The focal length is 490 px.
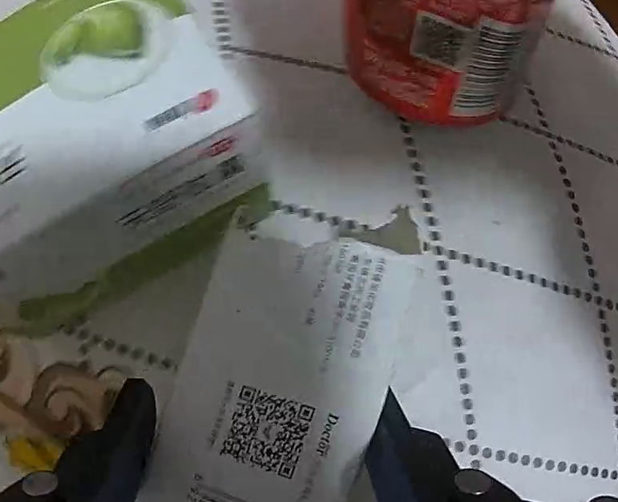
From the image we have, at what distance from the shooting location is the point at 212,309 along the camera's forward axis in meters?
0.11

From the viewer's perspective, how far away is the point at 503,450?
0.13 m

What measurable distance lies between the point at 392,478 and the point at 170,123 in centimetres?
8.6

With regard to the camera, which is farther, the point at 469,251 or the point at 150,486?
the point at 469,251

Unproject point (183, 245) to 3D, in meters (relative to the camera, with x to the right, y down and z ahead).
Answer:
(-0.035, -0.002, 0.135)

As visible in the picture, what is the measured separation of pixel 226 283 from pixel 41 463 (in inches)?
3.52

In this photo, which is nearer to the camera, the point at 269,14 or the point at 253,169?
the point at 253,169

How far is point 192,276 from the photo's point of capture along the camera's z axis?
14.6cm

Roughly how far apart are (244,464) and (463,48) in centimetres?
11.9

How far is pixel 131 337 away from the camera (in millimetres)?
141

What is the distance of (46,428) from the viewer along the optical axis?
0.13 m

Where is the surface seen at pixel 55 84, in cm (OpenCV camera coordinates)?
(-5.9, -4.0, 9.9)

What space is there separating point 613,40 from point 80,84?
0.23 meters

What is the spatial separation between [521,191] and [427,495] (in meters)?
0.12

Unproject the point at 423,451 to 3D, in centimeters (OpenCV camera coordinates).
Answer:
(2.3, 3.9, 8.9)

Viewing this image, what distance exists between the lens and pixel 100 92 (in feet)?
0.33

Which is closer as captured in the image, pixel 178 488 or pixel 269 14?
pixel 178 488

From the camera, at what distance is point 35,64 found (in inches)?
3.98

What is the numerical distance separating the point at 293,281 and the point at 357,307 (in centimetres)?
1.6

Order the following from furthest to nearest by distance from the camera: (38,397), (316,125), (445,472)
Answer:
(316,125), (38,397), (445,472)

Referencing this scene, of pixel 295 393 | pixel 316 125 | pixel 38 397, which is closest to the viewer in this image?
pixel 295 393

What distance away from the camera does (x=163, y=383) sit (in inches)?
5.39

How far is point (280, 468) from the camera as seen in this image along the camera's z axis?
9.9cm
